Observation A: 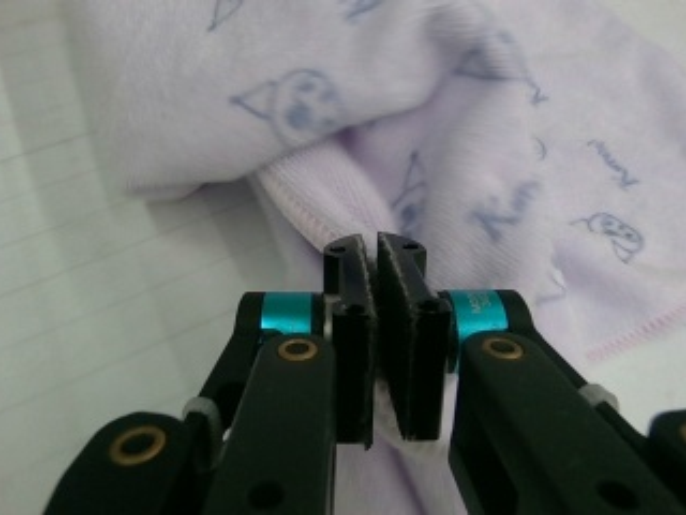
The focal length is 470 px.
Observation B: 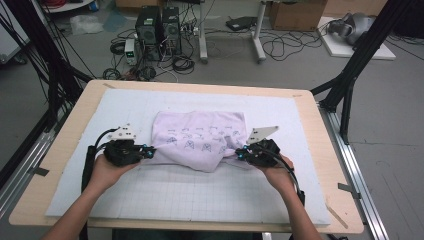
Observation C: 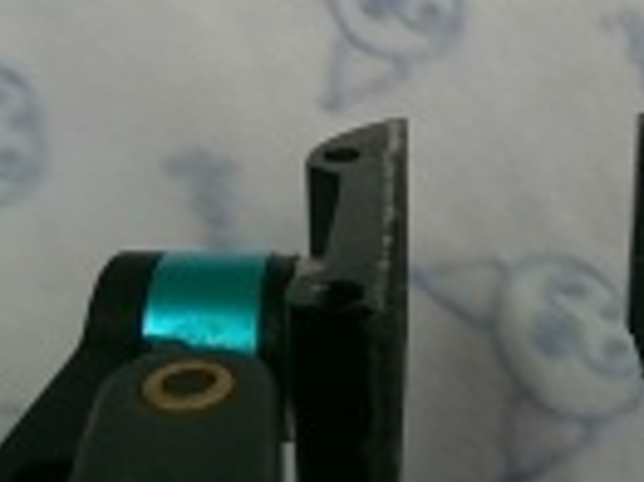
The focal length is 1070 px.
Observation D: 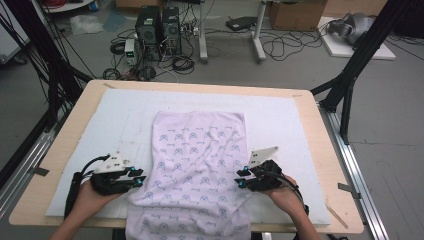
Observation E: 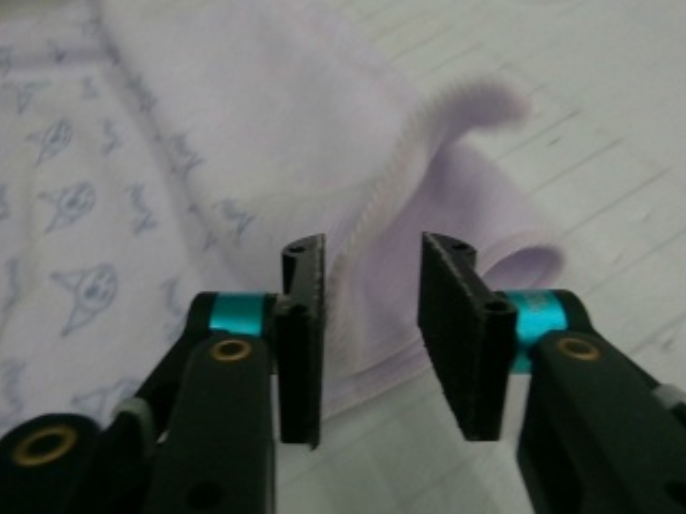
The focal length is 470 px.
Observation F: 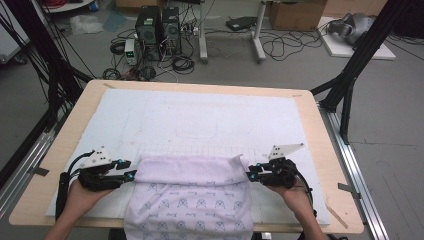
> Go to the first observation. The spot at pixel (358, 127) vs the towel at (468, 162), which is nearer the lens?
The towel at (468, 162) is closest.
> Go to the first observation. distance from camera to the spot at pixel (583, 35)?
Its depth is about 23.9cm.
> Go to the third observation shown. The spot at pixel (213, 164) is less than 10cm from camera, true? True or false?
false
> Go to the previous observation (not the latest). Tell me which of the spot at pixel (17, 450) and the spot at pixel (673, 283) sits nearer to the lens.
The spot at pixel (17, 450) sits closer.
